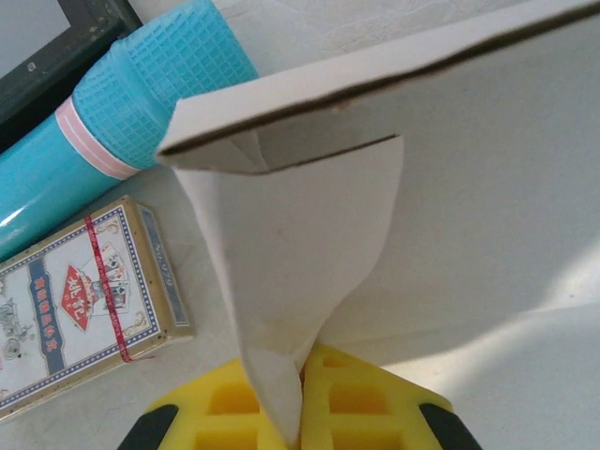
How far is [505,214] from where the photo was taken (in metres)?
0.091

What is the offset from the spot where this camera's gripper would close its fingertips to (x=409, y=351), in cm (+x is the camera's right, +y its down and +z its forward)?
(3.8, 0.7, 3.1)

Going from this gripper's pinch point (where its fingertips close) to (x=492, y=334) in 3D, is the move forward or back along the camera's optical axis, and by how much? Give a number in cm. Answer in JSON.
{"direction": "forward", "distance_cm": 2.7}

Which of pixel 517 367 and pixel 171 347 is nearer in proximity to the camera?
pixel 517 367

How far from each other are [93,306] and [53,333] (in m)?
0.019

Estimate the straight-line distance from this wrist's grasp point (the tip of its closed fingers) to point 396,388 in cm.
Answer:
3.1

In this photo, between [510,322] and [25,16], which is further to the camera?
[25,16]

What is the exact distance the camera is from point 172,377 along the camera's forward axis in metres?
0.141

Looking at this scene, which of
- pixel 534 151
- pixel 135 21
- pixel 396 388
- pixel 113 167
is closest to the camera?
pixel 396 388

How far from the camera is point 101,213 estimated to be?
0.470ft

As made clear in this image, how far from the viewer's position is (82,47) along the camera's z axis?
0.134 m

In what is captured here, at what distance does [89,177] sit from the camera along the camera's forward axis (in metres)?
0.139

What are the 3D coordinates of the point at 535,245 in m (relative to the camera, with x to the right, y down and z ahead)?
(0.059, 0.005, 0.090)

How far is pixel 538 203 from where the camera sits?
0.296 ft

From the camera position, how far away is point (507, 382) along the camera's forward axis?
11.6cm

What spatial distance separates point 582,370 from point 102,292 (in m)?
0.162

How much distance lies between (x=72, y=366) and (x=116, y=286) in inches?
1.26

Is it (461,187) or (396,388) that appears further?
(461,187)

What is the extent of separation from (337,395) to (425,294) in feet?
0.119

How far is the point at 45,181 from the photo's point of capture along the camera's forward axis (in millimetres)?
137

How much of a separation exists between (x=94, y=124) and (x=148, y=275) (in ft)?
0.186

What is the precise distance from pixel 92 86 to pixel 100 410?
123mm

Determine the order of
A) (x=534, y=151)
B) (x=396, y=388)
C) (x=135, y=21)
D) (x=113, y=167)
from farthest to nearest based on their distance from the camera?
1. (x=135, y=21)
2. (x=113, y=167)
3. (x=534, y=151)
4. (x=396, y=388)

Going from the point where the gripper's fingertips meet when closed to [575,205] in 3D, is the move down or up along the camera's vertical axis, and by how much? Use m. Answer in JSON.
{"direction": "up", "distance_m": 0.040}

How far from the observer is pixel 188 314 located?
0.476 feet

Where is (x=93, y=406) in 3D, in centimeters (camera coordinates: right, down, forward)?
(-8.1, 7.2, 14.6)

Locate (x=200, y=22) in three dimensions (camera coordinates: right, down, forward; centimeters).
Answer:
(-3.2, -6.9, 12.4)
